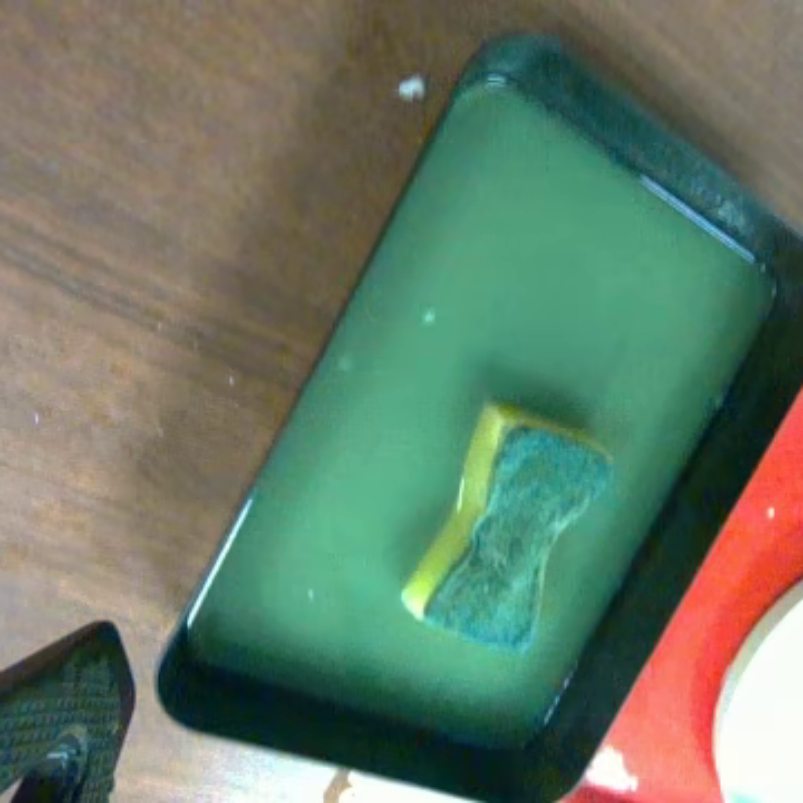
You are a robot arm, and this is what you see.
Move the jaws to point at the white plate at (784, 748): how far each way? Measure in cm. A rough figure will do. Spell it out.
Answer: right: sixteen centimetres, down: twenty-seven centimetres
Give the straight-line distance between the sponge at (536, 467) and the tool tip. Measure in cm. A rough figure will do. Spell it out.
Answer: twenty centimetres
Along the approach axis only, how far from the fingertips to the white plate at (784, 748)? Measure in cm. A rough figure will do. Spell it out.
Answer: twenty centimetres
